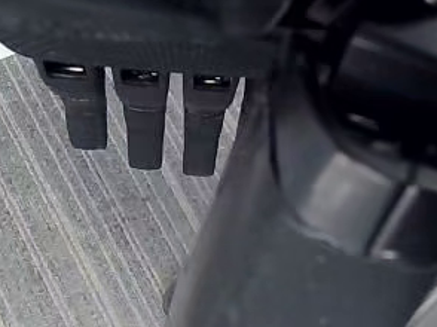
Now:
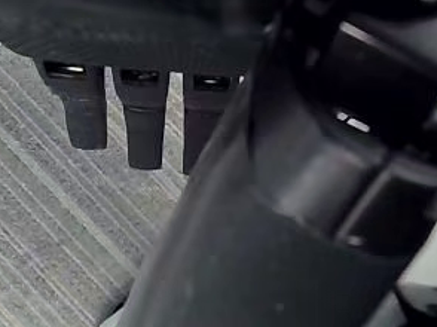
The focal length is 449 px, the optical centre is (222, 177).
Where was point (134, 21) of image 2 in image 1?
on the gripper
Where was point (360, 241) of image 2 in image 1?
on the gripper
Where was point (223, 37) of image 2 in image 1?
on the gripper
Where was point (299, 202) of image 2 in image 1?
moved
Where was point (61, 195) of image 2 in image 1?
hidden
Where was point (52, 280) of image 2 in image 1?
[129, 231]
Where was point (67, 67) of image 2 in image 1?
on the gripper
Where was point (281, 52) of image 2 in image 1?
on the gripper
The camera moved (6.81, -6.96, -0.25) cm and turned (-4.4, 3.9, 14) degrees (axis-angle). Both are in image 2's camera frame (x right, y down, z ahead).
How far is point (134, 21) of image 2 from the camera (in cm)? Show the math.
Match in image 1: it moves with the camera, so can't triangulate
Depth ~ 6.0 cm
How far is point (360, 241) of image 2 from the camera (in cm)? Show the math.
Match in image 1: it moves with the camera, so can't triangulate
Depth ~ 5.3 cm
